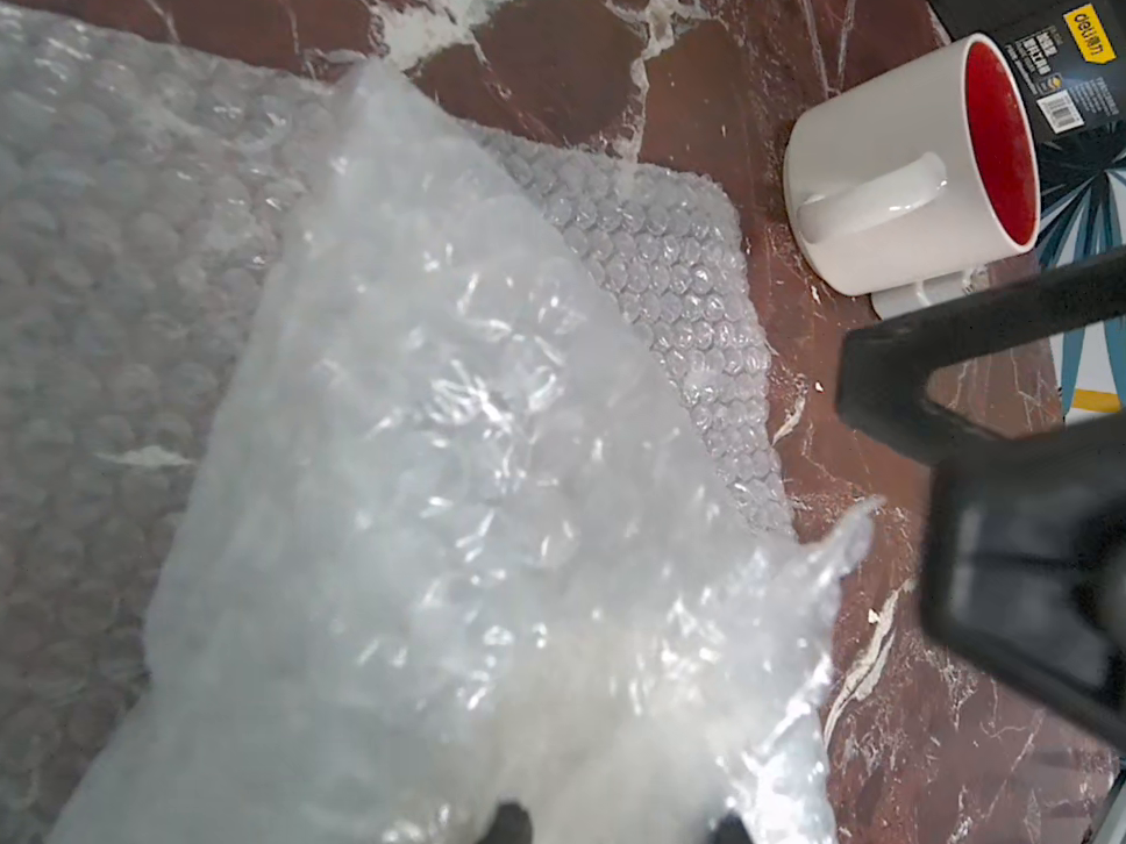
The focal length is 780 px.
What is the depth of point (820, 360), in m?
0.350
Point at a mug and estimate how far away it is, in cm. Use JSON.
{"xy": [911, 164], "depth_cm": 28.6}
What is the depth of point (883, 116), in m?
0.310
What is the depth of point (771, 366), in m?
0.321
